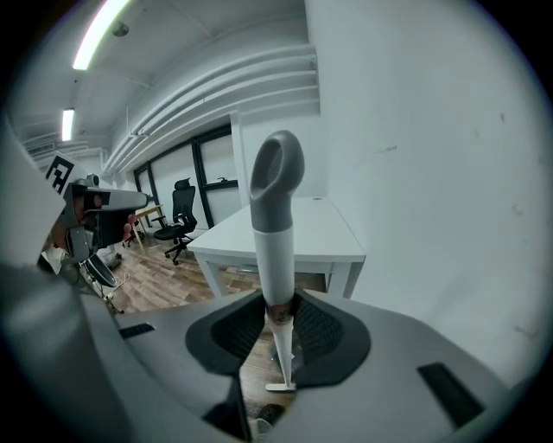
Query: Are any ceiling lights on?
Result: Yes, there are lit lights on the ceiling.
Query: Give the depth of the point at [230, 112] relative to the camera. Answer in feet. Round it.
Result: 4ft
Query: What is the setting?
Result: An office-like room with a wood-look floor
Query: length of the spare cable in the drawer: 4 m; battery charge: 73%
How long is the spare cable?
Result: The spare cable is 4 m long.
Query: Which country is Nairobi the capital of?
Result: Kenya
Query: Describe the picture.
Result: A fisheye view shows a gripper holding a white tool with a grey looped handle in a room with a white table and a black chair.
